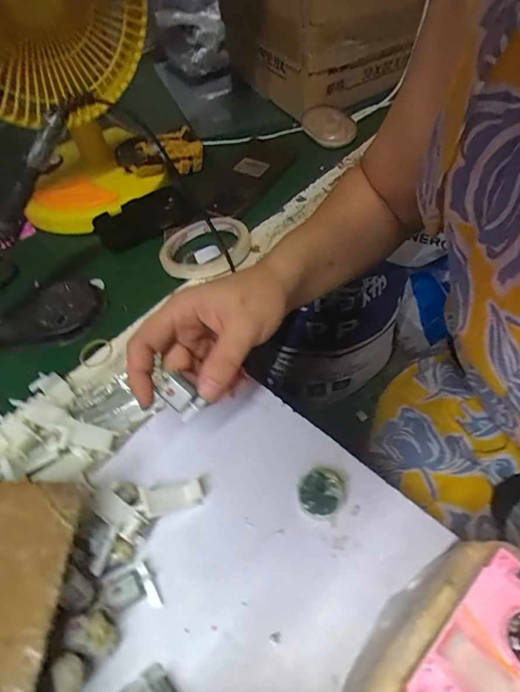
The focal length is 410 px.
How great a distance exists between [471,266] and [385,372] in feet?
2.890

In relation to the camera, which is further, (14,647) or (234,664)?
(234,664)

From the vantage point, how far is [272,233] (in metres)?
0.457

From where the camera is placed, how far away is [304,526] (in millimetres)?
300

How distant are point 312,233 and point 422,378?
20.3 cm

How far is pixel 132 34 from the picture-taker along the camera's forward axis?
1.372 feet

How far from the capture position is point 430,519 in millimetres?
293

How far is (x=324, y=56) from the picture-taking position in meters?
0.539

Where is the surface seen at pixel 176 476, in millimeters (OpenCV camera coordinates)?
(-66, 104, 328)

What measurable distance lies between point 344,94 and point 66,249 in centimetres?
45.2

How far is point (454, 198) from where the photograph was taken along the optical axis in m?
0.249

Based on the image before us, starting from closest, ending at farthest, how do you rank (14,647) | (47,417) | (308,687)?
(14,647) → (308,687) → (47,417)

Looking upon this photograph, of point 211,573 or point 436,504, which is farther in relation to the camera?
point 436,504

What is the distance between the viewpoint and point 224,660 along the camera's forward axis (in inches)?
10.24

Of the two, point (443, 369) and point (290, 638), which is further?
point (443, 369)

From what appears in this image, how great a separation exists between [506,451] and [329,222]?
252 mm

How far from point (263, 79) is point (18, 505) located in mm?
663

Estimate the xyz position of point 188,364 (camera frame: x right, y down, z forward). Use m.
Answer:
(-0.050, 0.013, 0.289)

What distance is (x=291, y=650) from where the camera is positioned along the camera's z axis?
0.261 meters

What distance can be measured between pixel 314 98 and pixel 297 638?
2.066 feet

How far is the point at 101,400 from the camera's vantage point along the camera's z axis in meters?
0.356

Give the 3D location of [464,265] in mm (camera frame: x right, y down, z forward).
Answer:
(130, -51, 263)

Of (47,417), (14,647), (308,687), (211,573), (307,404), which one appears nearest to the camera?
(14,647)
